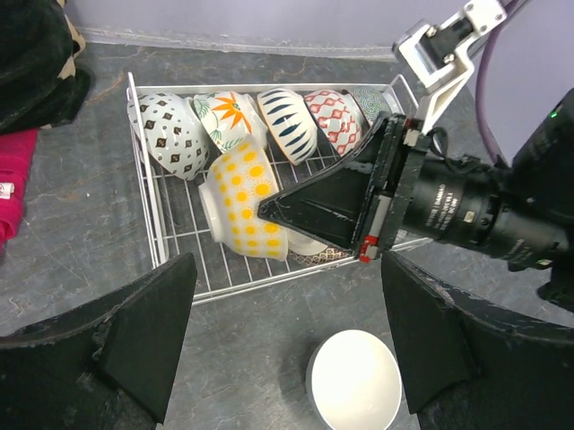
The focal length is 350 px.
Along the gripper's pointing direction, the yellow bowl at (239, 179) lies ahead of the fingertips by 0.121 m.
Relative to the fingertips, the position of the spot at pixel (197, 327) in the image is lower.
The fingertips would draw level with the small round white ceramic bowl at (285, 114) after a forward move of 0.301 m.
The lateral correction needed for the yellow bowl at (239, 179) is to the left.
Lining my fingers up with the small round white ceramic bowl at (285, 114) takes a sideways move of 0.004 m to the left.
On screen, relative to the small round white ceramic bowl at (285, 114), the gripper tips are lower.
